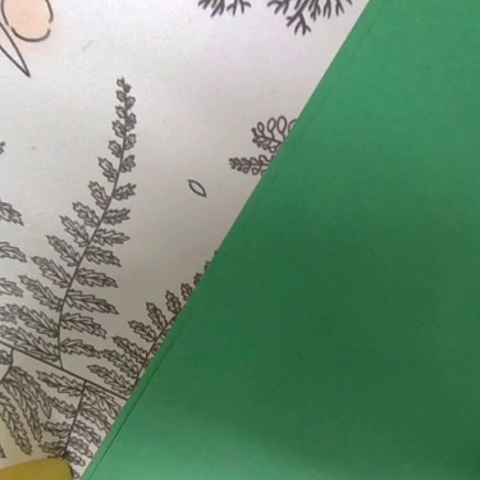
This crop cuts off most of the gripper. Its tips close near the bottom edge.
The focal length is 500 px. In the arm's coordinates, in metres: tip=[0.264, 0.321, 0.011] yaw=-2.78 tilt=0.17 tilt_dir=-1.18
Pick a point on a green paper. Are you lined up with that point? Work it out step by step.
Green paper: at (423, 236)
Where the gripper would land: (292, 478)
Gap right in the image ≈ 0.021 m
Gap up in the image ≈ 0.045 m
Image right, in the arm's axes = (cos(yaw), sin(yaw)) = (cos(-2.78), sin(-2.78)) = (-0.935, -0.354)
Image up, in the arm's axes = (-sin(yaw), cos(yaw)) = (0.354, -0.935)
Move = gap right × image right + gap up × image up = 0.021 × (-0.935, -0.354) + 0.045 × (0.354, -0.935) = (-0.004, -0.050) m
Target = tip + move = (0.264, 0.321) + (-0.004, -0.050) = (0.260, 0.271) m
Length of the move = √((-0.004)² + (-0.050)²) = 0.050 m
Lined up (within 0.02 m)? 0.050 ≥ 0.02, so no
